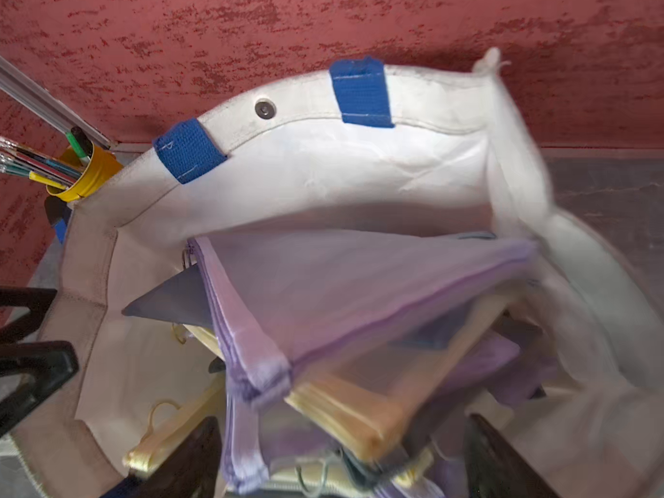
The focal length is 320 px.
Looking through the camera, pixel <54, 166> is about 47.3cm away.
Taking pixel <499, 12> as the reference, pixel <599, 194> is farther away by 5.7cm.
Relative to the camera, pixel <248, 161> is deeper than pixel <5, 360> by 13.1cm.
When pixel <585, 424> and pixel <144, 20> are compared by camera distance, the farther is pixel <144, 20>.
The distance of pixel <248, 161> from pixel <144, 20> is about 28.4cm.
